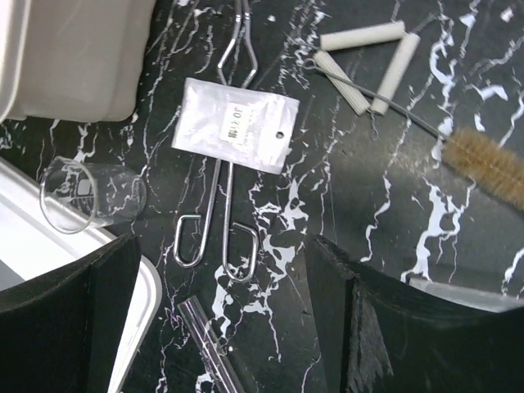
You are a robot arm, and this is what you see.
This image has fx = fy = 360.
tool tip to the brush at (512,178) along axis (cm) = 6.4
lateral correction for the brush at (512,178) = right
